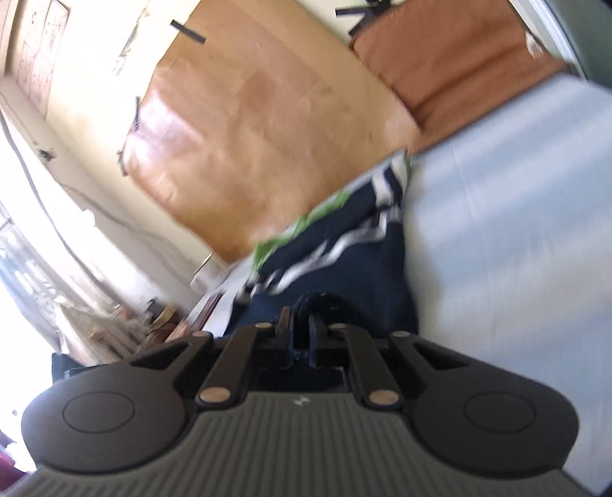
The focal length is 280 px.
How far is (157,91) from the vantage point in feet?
2.026

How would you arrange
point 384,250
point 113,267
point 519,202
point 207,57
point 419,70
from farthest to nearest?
point 113,267, point 207,57, point 419,70, point 384,250, point 519,202

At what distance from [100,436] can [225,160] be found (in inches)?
29.35

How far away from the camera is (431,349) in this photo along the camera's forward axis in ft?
0.246

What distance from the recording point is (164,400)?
51mm

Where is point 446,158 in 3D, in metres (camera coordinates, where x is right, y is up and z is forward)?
(0.205, 0.118, 0.338)

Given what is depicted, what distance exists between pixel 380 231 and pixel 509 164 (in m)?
0.171

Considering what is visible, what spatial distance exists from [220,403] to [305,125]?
0.619 meters

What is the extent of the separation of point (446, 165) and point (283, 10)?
1.462 feet

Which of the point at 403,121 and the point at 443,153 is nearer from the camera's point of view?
the point at 443,153

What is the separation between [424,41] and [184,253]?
101.8cm

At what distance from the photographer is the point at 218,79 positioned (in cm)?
57.1

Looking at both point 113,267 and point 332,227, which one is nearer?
point 332,227

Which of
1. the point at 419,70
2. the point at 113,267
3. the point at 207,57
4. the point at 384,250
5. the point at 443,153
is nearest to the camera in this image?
the point at 384,250

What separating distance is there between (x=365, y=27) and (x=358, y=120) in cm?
20.1

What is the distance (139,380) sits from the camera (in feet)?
0.183

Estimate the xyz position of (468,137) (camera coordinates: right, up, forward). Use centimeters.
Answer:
(24.2, 15.3, 32.9)

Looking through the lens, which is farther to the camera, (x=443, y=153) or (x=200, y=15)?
(x=200, y=15)

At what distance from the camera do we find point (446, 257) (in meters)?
0.223

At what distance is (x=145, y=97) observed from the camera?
0.633m

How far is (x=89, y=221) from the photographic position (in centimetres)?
84.9

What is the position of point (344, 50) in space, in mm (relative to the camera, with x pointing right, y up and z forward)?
(91, 377, 453)

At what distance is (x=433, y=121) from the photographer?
45.6 centimetres
